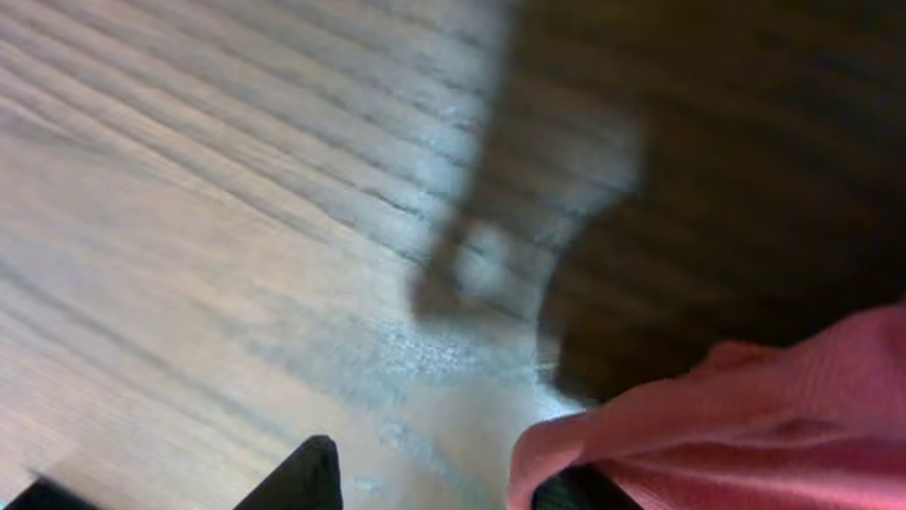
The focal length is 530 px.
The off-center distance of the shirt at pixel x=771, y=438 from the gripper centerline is 5.7 cm to the right.
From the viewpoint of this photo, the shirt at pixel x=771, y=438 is 8.6 cm away.
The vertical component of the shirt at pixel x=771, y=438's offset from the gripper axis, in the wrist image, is 1.0 cm up.
